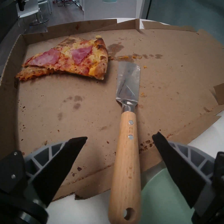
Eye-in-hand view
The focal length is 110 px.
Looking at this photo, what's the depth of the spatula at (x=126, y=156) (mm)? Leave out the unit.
97
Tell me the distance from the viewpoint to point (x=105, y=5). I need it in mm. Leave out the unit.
730
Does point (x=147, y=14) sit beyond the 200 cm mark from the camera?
No
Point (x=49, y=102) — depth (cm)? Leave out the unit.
19.2
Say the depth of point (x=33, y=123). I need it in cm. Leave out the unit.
16.9
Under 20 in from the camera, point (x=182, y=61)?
Yes
